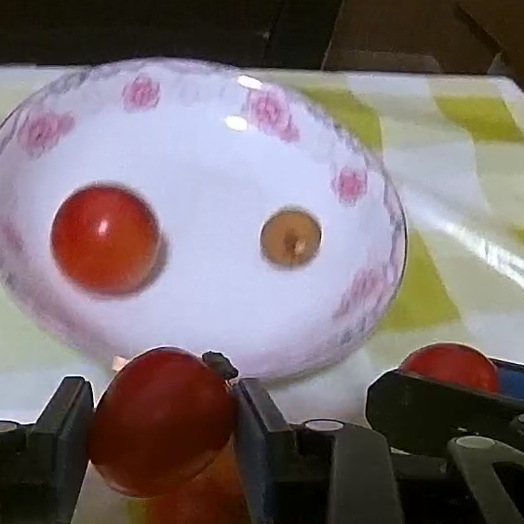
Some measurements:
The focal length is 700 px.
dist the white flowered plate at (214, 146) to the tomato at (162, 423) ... 22.7 cm
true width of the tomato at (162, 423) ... 3.4 cm
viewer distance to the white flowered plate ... 34.8 cm
